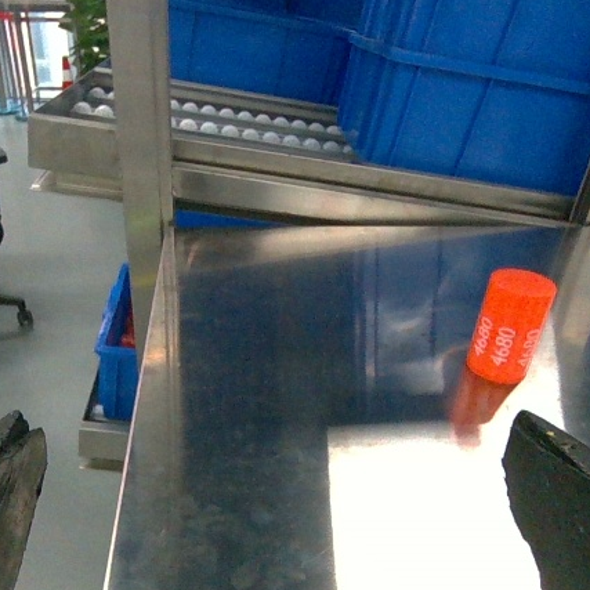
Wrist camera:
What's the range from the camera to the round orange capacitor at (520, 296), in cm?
41.3 cm

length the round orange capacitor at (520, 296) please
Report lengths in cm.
9.3 cm

